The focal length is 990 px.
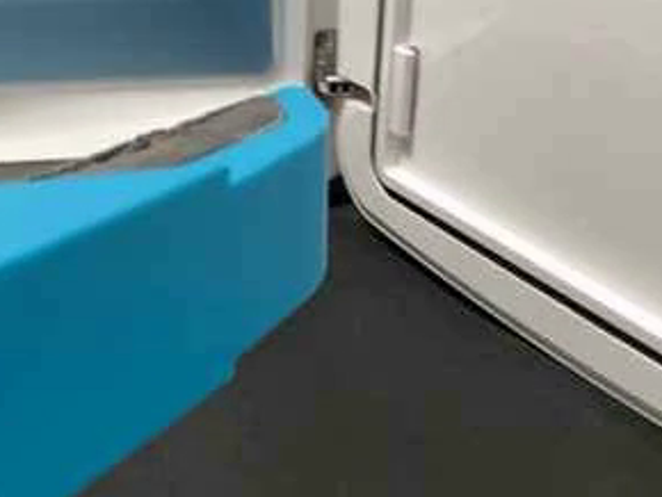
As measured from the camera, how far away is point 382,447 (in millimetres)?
318

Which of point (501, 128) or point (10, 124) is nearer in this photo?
point (501, 128)

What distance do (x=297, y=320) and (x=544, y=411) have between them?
3.88 inches

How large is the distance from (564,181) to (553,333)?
55mm

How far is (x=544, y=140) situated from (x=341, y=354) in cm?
10.3

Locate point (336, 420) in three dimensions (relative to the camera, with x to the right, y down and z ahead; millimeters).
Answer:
(2, 58, 329)

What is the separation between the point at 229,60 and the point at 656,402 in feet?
0.931

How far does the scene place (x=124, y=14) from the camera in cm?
55.2

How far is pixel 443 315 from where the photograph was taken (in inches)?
14.99

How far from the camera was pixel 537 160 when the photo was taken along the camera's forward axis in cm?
34.0

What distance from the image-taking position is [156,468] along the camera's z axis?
1.012ft

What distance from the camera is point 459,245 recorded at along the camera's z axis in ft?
1.235

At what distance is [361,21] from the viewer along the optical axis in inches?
15.46

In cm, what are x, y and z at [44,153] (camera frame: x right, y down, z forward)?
(-12.2, -4.0, 42.5)

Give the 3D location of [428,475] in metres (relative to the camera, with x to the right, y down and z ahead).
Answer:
(0.030, 0.071, 0.308)

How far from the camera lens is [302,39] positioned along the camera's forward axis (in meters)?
0.421

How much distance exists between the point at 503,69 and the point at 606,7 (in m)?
0.049

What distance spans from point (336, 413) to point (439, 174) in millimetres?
107

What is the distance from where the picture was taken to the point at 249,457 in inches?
12.33
